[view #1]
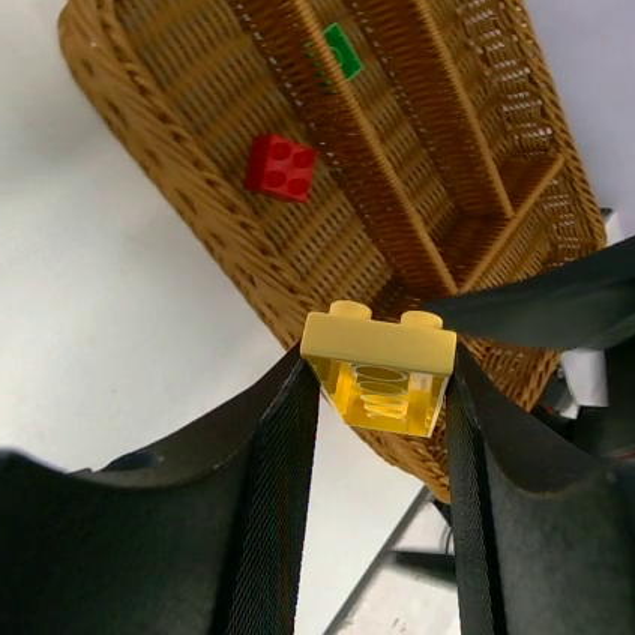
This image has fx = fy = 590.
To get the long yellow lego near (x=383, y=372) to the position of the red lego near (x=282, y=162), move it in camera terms 64 millimeters left, 85 millimeters up and 203 millimeters forward.
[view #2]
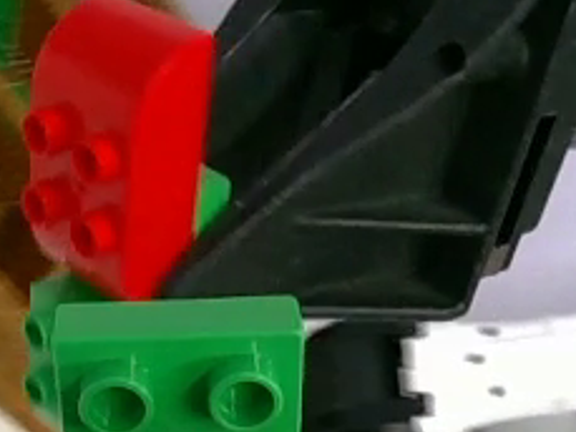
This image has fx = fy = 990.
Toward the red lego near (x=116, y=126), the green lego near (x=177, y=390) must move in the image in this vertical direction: up.
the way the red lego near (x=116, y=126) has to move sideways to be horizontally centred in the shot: right.
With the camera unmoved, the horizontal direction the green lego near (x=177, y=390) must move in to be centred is right.
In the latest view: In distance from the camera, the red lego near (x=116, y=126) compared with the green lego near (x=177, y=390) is farther.
